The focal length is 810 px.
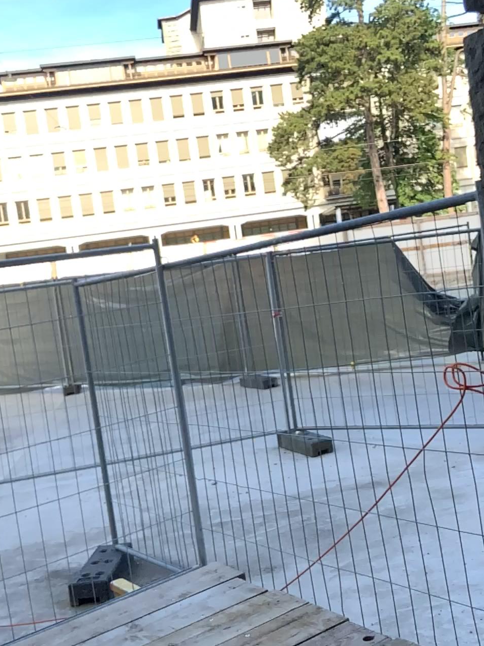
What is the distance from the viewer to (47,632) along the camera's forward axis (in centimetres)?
385

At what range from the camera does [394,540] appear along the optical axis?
489 cm

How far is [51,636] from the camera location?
3776mm

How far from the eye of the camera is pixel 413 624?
13.1 feet

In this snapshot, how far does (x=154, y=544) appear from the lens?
16.6 ft

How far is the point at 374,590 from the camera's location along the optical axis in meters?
4.41

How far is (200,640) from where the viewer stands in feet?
11.5

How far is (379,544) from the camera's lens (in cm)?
488
